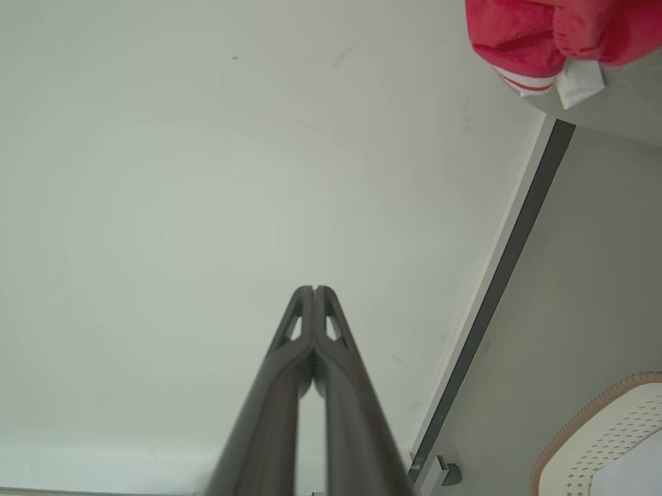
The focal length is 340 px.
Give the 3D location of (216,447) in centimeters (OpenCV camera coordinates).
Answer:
(-33.8, 59.1, 94.0)

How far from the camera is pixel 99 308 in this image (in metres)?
0.690

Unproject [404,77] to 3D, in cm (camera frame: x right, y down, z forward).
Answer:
(11.5, -26.7, 55.3)

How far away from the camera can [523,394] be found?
26.41 inches

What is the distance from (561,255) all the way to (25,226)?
3.225ft

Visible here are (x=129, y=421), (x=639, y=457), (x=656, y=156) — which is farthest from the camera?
(x=129, y=421)

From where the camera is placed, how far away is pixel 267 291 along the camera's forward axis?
0.711 metres

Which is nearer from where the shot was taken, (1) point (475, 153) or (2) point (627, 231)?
(2) point (627, 231)

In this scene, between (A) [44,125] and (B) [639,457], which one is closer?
(B) [639,457]

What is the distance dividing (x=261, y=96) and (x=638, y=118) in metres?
0.473

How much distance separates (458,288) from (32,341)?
37.86 inches

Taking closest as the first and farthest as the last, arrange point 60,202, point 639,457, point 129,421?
1. point 639,457
2. point 60,202
3. point 129,421

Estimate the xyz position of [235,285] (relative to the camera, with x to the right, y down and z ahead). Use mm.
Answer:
(-200, 79, 698)

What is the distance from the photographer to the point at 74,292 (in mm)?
666

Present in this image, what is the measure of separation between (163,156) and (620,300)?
2.475 ft

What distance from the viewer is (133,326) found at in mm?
721

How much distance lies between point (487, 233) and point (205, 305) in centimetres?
60.7

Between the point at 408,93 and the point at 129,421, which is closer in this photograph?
the point at 408,93

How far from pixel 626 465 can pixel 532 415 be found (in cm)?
23.3

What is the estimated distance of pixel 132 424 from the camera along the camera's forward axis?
34.06 inches

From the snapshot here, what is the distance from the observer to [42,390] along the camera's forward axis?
0.779m

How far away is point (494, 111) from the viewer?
58.8cm

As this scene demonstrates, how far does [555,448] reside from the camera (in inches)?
16.41
